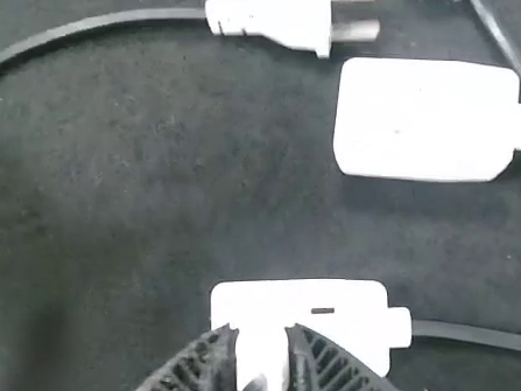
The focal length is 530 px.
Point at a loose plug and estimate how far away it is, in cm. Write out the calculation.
Location: (286, 18)
Endpoints: (210, 28), (378, 28)
Size in pixels = 378 − 210 = 168 px
Physical size ≈ 5.4 cm
Distance = focal length × physical size / size in pixels = 530 × 5.4 / 168 = 17.0 cm
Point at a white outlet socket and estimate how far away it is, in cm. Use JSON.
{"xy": [305, 315], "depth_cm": 14.5}
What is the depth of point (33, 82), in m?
0.18
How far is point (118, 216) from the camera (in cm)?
17.7
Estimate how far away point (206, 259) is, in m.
0.17
